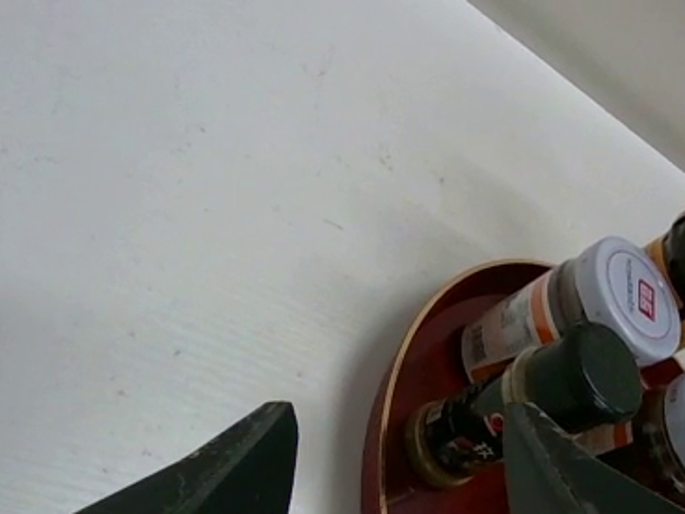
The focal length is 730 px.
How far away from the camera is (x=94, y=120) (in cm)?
32.0

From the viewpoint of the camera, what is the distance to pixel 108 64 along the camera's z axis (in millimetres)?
340

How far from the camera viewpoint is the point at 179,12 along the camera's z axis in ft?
1.250

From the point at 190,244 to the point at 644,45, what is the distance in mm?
478

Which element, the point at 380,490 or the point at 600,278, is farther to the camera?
the point at 600,278

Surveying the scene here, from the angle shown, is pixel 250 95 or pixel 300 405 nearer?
pixel 300 405

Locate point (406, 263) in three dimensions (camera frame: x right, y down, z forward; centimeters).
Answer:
(3.5, 0.4, 38.6)

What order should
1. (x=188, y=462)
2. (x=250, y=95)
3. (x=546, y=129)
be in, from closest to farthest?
(x=188, y=462), (x=250, y=95), (x=546, y=129)

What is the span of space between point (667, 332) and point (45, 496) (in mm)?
258

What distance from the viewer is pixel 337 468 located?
0.301 metres

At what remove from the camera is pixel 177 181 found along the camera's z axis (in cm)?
32.9

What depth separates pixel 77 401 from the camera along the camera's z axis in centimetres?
25.8

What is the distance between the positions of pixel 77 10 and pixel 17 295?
145 millimetres

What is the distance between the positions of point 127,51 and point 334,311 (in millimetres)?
149

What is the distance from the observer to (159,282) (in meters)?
0.299

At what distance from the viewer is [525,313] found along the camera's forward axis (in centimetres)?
33.0

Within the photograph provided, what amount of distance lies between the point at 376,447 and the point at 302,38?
0.245 metres

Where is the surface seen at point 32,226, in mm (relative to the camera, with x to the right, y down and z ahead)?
(-113, -10, 282)

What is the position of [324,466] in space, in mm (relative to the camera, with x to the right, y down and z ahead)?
(-7, 87, 298)

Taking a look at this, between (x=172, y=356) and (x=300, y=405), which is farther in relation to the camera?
(x=300, y=405)

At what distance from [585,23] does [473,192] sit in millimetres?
253

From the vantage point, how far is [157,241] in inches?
12.14

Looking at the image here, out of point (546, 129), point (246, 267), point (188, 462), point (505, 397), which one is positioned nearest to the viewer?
point (188, 462)
